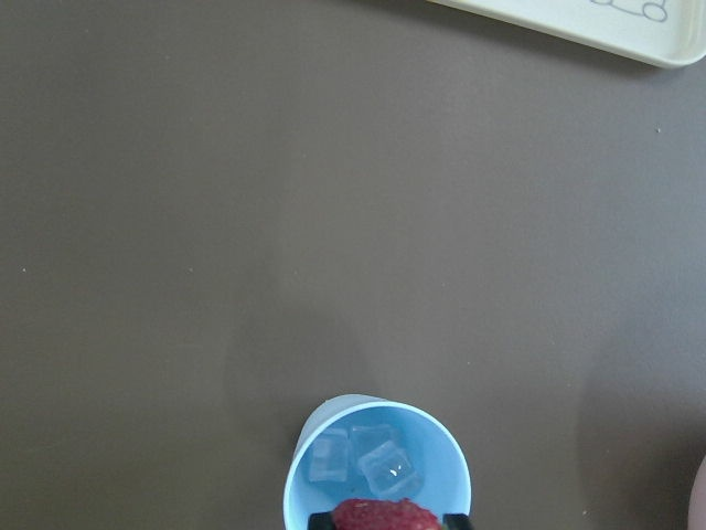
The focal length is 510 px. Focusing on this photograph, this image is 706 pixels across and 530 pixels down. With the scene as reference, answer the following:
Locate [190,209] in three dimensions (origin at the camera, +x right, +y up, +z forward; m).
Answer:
(-0.090, 0.032, 0.283)

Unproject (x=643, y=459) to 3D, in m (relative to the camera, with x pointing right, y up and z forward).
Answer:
(0.178, -0.118, 0.314)

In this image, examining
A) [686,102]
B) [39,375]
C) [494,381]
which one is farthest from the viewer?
[686,102]

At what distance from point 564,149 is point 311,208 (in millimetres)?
164

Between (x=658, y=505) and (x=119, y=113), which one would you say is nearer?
(x=119, y=113)

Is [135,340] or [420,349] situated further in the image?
[420,349]

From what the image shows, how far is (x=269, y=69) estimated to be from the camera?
0.30 metres

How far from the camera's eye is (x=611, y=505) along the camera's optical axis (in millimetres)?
308

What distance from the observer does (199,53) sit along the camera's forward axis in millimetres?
291

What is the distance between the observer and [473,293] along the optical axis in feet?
1.00

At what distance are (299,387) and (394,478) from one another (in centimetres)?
7.0

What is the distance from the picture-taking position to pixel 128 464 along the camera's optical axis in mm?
267

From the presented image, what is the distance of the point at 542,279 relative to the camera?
0.31 m

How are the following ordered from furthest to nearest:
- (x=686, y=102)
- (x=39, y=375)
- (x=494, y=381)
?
(x=686, y=102)
(x=494, y=381)
(x=39, y=375)

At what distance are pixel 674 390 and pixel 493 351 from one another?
12.3 cm

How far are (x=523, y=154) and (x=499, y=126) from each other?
23 millimetres

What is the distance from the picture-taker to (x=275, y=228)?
29.0 cm

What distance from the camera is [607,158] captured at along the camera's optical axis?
0.33 m

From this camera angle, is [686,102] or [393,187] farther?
[686,102]

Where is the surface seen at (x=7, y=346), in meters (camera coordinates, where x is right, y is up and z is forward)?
(-0.178, -0.040, 0.263)

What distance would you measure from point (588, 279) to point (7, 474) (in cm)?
34.1

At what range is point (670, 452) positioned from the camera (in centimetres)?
31.7

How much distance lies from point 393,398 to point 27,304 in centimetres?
20.2
